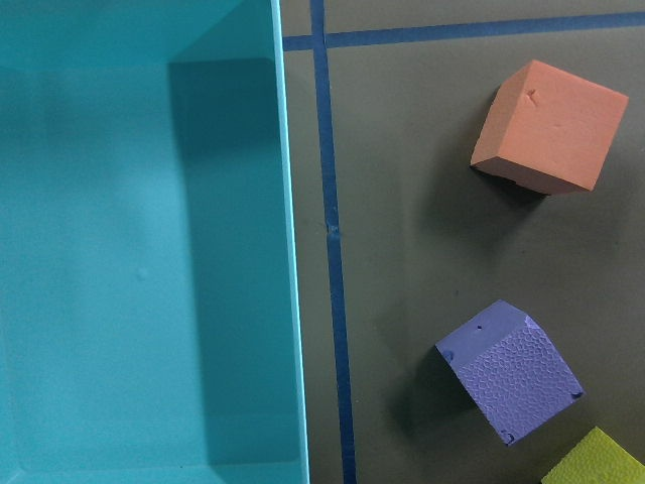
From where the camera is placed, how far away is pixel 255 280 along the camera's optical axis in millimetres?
348

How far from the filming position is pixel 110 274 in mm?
348

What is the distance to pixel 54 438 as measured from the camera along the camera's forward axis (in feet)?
1.180

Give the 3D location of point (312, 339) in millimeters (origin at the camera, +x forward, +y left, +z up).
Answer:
(352, 8, -71)

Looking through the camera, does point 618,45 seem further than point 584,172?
Yes

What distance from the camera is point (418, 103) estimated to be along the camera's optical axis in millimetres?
336

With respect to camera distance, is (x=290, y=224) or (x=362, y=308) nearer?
(x=290, y=224)

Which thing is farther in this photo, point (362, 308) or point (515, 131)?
point (362, 308)

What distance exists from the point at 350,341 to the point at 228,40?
0.226 metres

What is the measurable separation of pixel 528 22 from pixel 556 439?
12.13 inches

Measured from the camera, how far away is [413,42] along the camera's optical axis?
0.332m

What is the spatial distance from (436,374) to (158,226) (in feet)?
0.770

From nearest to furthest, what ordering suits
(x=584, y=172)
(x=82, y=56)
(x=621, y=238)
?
1. (x=584, y=172)
2. (x=82, y=56)
3. (x=621, y=238)

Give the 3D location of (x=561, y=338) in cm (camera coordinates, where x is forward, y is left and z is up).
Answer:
(35.0, -17.9, -7.0)

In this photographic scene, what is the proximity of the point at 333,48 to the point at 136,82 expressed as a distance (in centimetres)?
14.2

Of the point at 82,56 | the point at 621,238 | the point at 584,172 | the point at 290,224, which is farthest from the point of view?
the point at 621,238

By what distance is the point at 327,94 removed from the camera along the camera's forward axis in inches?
13.22

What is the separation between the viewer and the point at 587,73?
1.091 feet

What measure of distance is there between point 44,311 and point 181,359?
0.109 m

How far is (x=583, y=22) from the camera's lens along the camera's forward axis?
0.330 m

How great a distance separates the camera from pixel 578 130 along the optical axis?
0.920 feet

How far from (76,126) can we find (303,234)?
182 mm

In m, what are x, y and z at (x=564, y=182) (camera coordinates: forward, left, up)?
(0.285, -0.147, 0.038)
